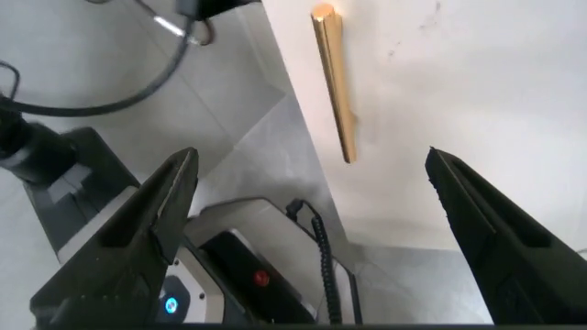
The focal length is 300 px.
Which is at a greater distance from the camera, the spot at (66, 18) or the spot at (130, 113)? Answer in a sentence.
For the spot at (66, 18) versus the spot at (130, 113), the deeper object is the spot at (130, 113).
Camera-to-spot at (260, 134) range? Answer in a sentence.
The camera sees the spot at (260, 134) at a depth of 103.9 cm.
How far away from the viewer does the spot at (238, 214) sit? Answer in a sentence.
The distance between the lens and the spot at (238, 214) is 64.3 cm.
